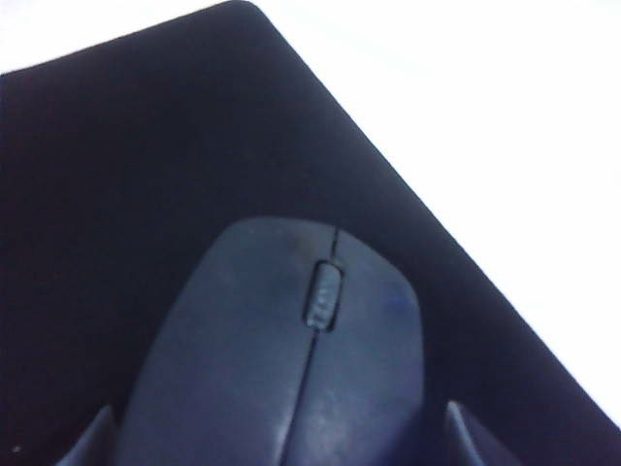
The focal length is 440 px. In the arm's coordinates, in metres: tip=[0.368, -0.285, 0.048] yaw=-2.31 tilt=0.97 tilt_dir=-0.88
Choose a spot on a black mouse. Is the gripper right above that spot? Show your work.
Black mouse: at (281, 359)
Going straight down, the gripper lands at: (275, 410)
Gap right in the image ≈ 0.000 m
Gap up in the image ≈ 0.009 m
Image right, in the arm's axes = (cos(yaw), sin(yaw)) = (cos(-2.31), sin(-2.31)) = (-0.674, -0.739)
Image up, in the arm's axes = (-sin(yaw), cos(yaw)) = (0.739, -0.674)
Move = gap right * image right + gap up * image up = 0.000 * (-0.674, -0.739) + 0.009 * (0.739, -0.674) = (0.007, -0.006) m
Goal = tip + move = (0.368, -0.285) + (0.007, -0.006) = (0.375, -0.291) m
Length of the move = sqrt(0.007^2 + (-0.006)^2) = 0.009 m
Lined up (within 0.02 m)? 0.009 < 0.02, so yes
